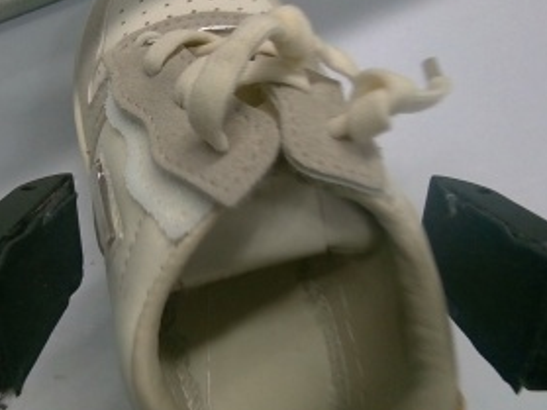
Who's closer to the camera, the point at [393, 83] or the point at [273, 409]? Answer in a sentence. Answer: The point at [393, 83] is nearer.
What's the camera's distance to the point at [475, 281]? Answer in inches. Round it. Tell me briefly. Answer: Somewhere near 3 in.
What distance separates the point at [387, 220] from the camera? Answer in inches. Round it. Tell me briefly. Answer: Around 3 in.
